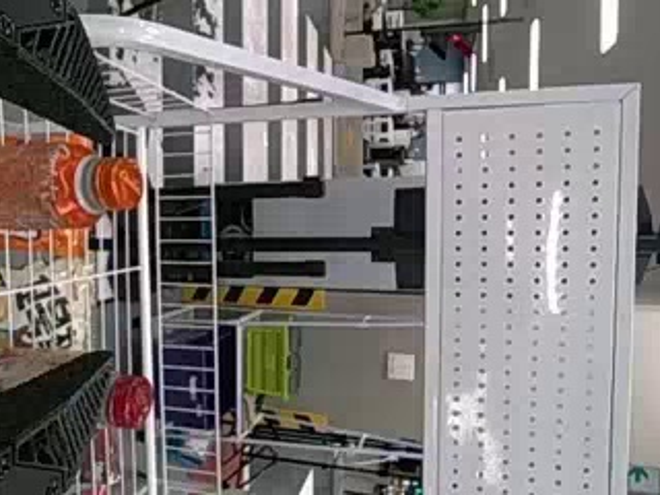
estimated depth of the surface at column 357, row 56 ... 7.10 m
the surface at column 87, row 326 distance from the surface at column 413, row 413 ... 1.88 m
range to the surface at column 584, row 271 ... 0.46 m
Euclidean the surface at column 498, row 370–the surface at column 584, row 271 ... 0.13 m
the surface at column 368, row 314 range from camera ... 2.22 m
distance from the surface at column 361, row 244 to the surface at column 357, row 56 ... 6.44 m
